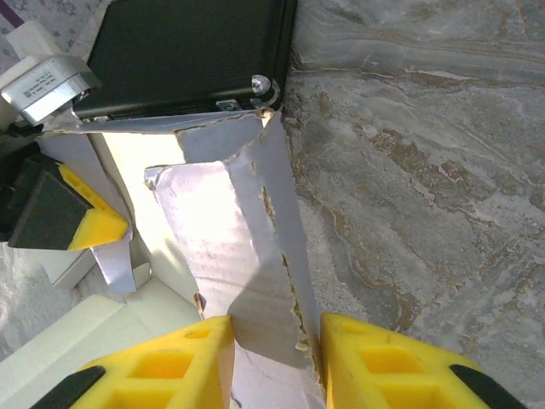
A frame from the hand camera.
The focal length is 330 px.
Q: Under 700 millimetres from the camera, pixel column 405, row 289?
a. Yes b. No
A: a
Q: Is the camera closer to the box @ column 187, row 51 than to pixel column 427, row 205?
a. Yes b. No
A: b
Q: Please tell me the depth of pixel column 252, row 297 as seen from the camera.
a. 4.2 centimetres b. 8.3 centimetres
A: b
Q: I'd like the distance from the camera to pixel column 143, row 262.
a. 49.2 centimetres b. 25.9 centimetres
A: b
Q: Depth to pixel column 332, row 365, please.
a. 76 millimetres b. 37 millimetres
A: a
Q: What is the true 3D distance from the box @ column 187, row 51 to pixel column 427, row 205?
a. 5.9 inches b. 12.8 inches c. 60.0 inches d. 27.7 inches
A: b
